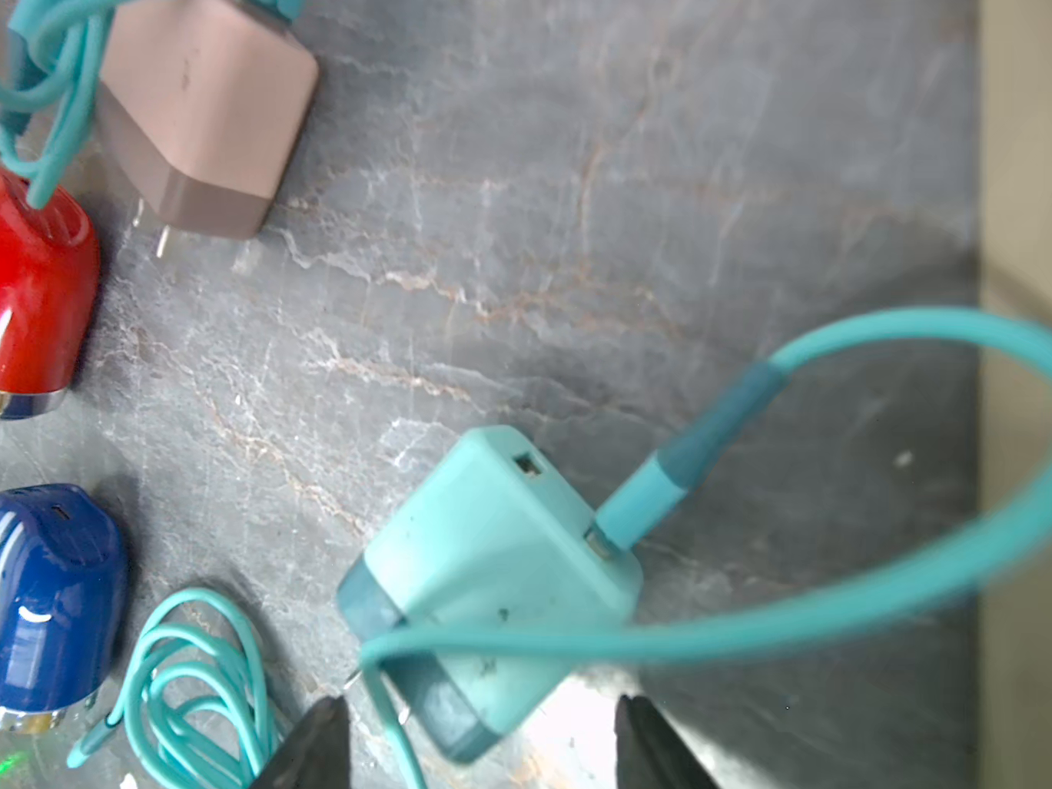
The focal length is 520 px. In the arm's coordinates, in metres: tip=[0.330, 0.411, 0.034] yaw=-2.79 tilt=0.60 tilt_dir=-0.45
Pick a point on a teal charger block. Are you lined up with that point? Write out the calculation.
Teal charger block: pixel (479, 556)
Spot straight below the gripper: (483, 722)
Gap right in the picture: about 0.002 m
Gap up in the picture: about 0.030 m
Picture right, in the arm's axes = (cos(yaw), sin(yaw)) = (cos(-2.79), sin(-2.79)) = (-0.939, -0.344)
Picture up, in the arm's axes = (-sin(yaw), cos(yaw)) = (0.344, -0.939)
Move = gap right * picture right + gap up * picture up = 0.002 * (-0.939, -0.344) + 0.030 * (0.344, -0.939) = (0.008, -0.029) m
Goal = tip + move = (0.330, 0.411) + (0.008, -0.029) = (0.338, 0.382) m
Length of the move = sqrt(0.008^2 + (-0.029)^2) = 0.030 m
Lined up (within 0.02 m)? 0.030 >= 0.02, so no
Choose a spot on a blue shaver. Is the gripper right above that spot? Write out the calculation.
Blue shaver: pixel (44, 575)
Spot straight below the gripper: (483, 722)
Gap right in the picture: about -0.148 m
Gap up in the picture: about 0.004 m
Picture right, in the arm's axes = (cos(yaw), sin(yaw)) = (cos(-2.79), sin(-2.79)) = (-0.939, -0.344)
Picture up, in the arm's axes = (-sin(yaw), cos(yaw)) = (0.344, -0.939)
Move = gap right * picture right + gap up * picture up = -0.148 * (-0.939, -0.344) + 0.004 * (0.344, -0.939) = (0.140, 0.047) m
Goal = tip + move = (0.330, 0.411) + (0.140, 0.047) = (0.470, 0.458) m
Length of the move = sqrt(0.140^2 + 0.047^2) = 0.148 m
Lined up (within 0.02 m)? 0.148 >= 0.02, so no
